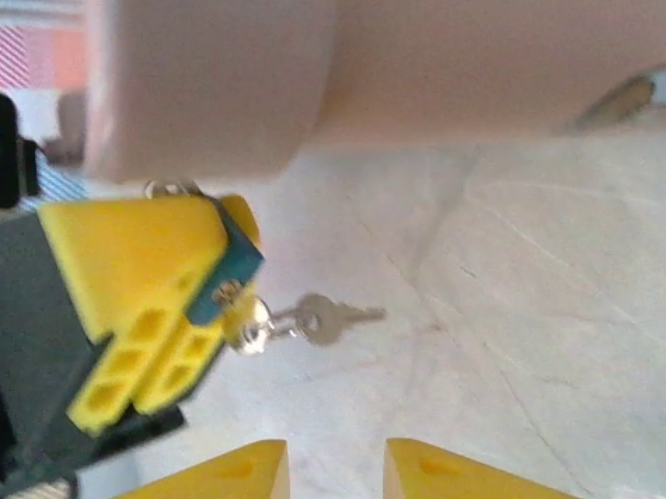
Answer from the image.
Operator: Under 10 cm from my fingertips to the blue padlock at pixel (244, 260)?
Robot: Yes
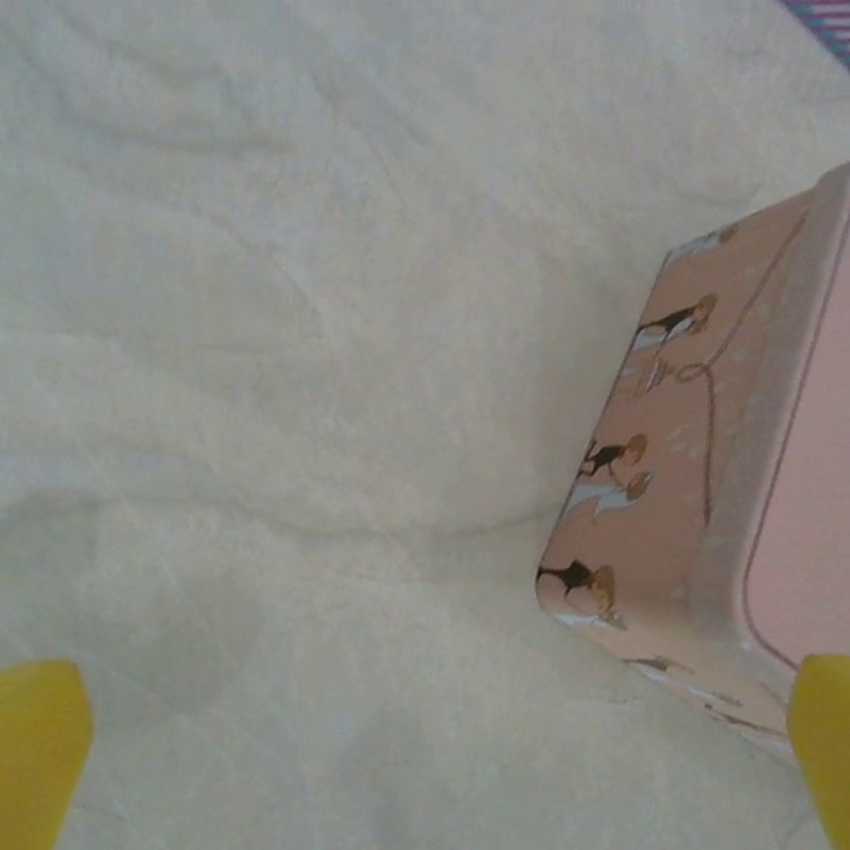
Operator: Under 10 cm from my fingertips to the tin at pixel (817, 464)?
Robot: No
